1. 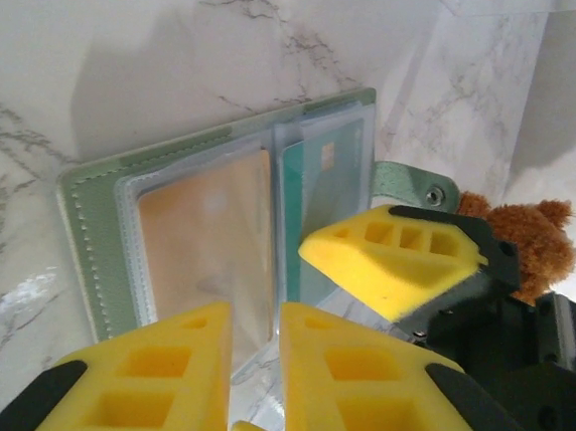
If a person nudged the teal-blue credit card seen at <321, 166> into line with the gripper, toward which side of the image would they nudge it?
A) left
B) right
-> A
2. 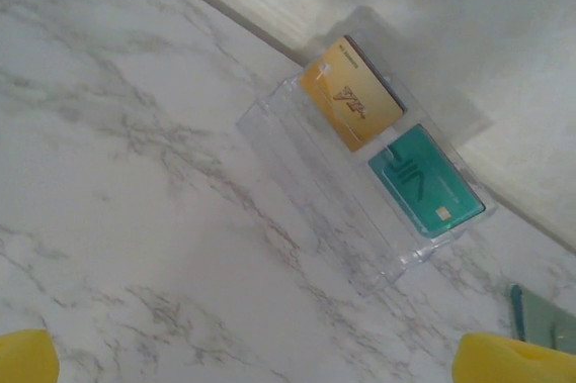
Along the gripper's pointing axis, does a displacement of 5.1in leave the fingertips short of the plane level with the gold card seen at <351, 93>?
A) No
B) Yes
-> B
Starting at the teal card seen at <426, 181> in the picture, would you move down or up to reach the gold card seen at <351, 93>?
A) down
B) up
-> B
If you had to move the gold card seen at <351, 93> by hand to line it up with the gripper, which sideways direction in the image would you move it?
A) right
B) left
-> B
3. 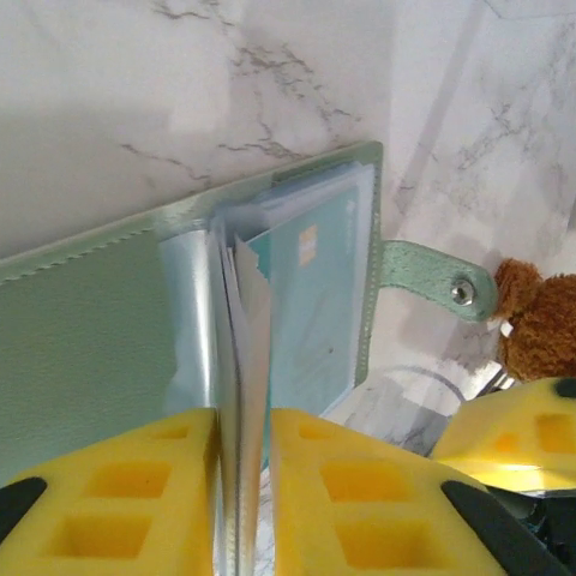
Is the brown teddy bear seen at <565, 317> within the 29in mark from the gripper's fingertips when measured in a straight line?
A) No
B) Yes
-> B
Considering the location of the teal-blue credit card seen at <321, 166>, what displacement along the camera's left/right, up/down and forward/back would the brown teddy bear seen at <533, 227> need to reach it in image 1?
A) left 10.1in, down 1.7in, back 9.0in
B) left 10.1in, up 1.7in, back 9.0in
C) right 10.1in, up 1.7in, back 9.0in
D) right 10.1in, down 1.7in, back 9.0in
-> B
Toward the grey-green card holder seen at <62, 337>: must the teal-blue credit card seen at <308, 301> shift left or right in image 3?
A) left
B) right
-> A
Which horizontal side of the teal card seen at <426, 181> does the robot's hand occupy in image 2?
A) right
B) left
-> B
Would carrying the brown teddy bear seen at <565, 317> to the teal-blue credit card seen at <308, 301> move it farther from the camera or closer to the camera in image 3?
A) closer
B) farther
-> A
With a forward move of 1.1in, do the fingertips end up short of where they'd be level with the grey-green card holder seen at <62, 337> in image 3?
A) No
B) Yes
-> A
